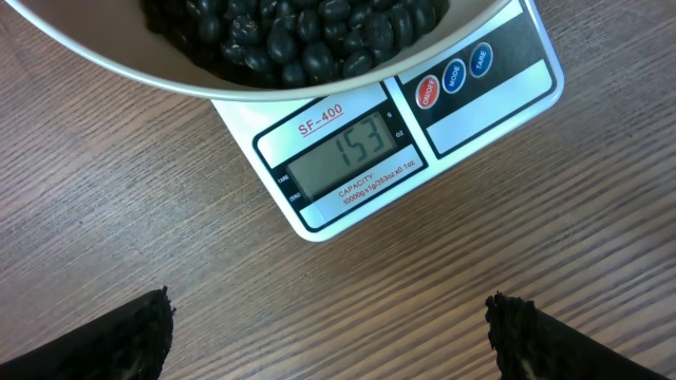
[request] For this image, is the spot at pixel (x=391, y=32) less than 9 centimetres away from the camera?
1: No
2: Yes
[reply] 1
[request] Say the depth of the spot at pixel (x=503, y=91).
1: 16.3 centimetres
2: 4.3 centimetres
3: 6.7 centimetres
4: 10.4 centimetres
[reply] 1
[request] Which is nearer to the camera, would you say: the spot at pixel (x=222, y=34) or the spot at pixel (x=593, y=168)?
1: the spot at pixel (x=593, y=168)
2: the spot at pixel (x=222, y=34)
[reply] 2
[request] Depth to the spot at pixel (x=573, y=24), please.
1: 17.7 centimetres
2: 34.1 centimetres
[reply] 1
[request] Depth estimate for the spot at pixel (x=447, y=266), please.
1: 4.6 centimetres
2: 9.3 centimetres
3: 19.1 centimetres
4: 39.0 centimetres
[reply] 3
